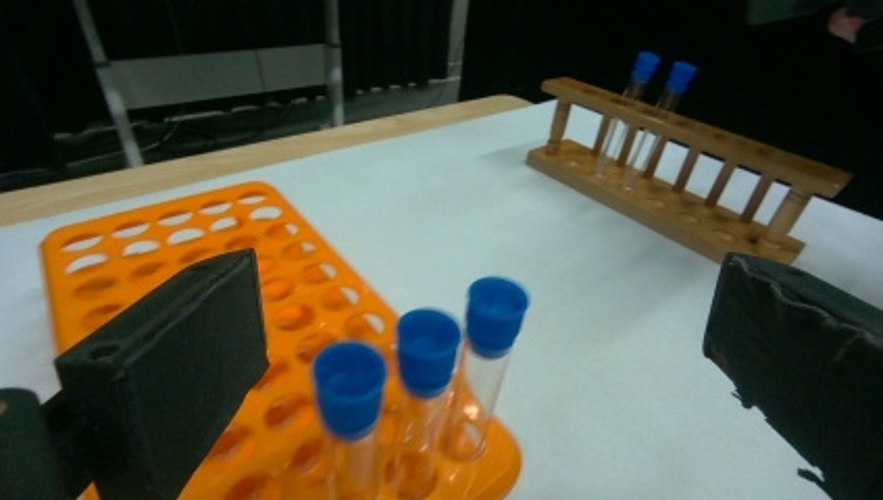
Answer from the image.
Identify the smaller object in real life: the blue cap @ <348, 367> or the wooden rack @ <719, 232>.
The blue cap.
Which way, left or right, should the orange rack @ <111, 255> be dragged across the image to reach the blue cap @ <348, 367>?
Right.
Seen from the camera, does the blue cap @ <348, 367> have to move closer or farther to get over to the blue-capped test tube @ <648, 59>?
Farther.
